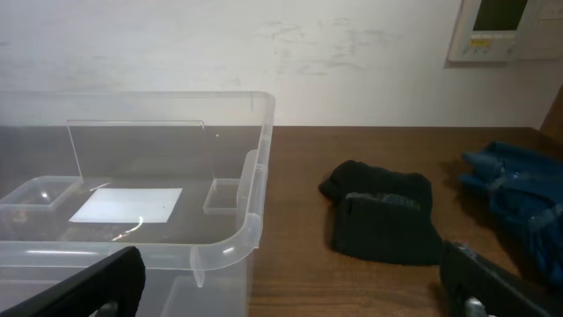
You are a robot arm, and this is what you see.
Operator: For this image, determine the depth of the surface at (280, 205). Give it in centimeters. Return JSON.
Robot: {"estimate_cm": 38.8}
Operator: For this image, determine the depth of the surface at (474, 92). Give it in centimeters. Return JSON.
Robot: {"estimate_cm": 60.2}
Operator: For this image, determine the depth of the surface at (122, 98). Give it in centimeters. Return JSON.
Robot: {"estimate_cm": 37.5}
Operator: For this image, determine the depth of the surface at (354, 55). Give it in centimeters. Return JSON.
Robot: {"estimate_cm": 56.5}
Operator: For this image, determine the depth of the surface at (201, 14). Give it in centimeters. Return JSON.
Robot: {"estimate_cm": 52.9}
